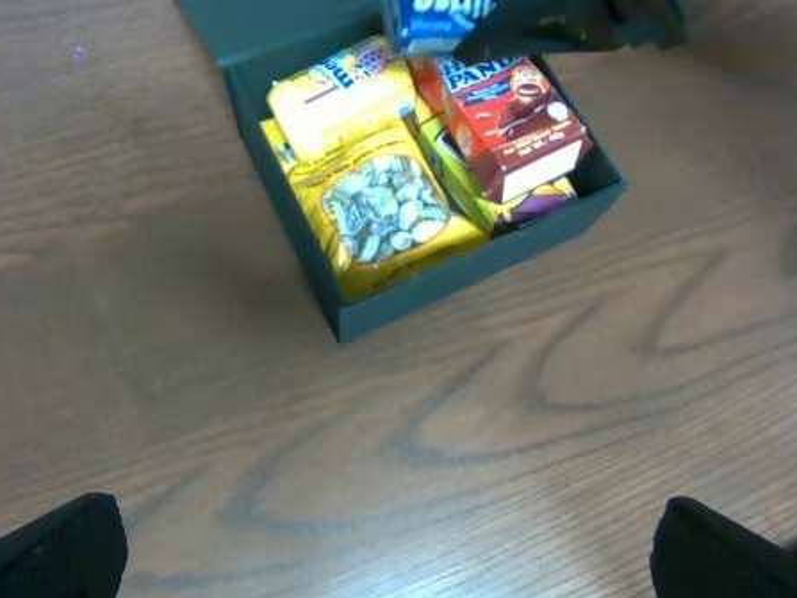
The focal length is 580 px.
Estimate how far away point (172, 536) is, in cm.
36.1
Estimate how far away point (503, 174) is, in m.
0.35
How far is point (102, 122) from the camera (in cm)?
43.6
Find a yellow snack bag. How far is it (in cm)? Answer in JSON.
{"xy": [389, 231], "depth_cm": 39.0}
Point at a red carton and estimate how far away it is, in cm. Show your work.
Pixel: (516, 127)
Opposite edges: (455, 138), (548, 79)
Size in pixels = sqrt((548 - 455)^2 + (138 - 79)^2) = 110 px
Physical size ≈ 6.7 cm
Distance = focal length * physical size / size in pixels = 580 * 6.7 / 110 = 35.3 cm
